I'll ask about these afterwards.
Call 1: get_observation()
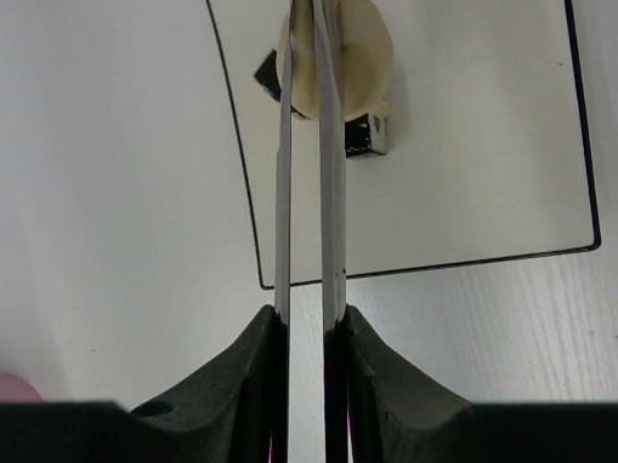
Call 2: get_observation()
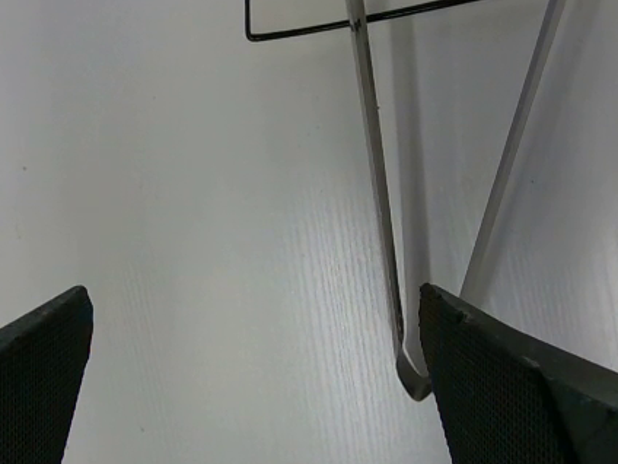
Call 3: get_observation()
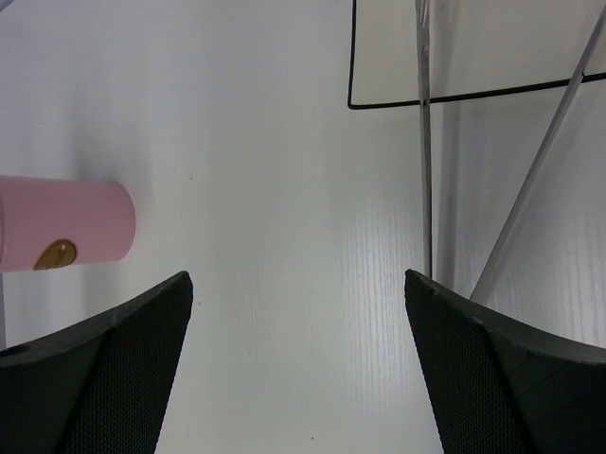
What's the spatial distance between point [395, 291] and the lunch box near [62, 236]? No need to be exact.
331 millimetres
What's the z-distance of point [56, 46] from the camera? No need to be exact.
559 millimetres
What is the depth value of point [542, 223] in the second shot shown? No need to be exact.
253 millimetres
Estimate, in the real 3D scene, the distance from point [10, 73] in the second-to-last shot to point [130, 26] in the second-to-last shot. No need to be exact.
112 millimetres
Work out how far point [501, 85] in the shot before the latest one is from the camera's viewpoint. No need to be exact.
253 millimetres
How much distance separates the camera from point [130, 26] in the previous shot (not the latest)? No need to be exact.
331 millimetres
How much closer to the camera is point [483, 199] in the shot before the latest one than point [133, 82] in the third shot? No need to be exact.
193 millimetres
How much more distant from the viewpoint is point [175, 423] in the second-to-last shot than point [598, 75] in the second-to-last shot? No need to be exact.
109 millimetres
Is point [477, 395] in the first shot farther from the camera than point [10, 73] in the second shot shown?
No
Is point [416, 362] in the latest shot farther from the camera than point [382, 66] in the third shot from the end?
Yes
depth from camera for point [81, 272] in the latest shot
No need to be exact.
537 millimetres
